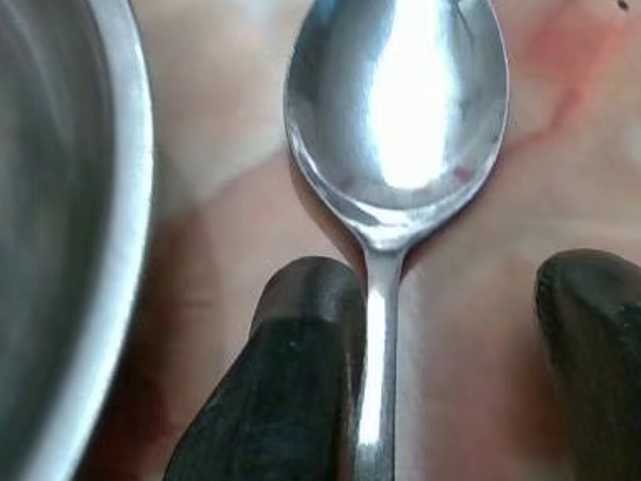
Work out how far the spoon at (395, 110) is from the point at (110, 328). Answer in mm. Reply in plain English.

About 64 millimetres, straight-line.

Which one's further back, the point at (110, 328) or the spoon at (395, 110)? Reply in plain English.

The spoon at (395, 110), by depth.

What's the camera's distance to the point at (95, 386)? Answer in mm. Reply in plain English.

About 75 millimetres.

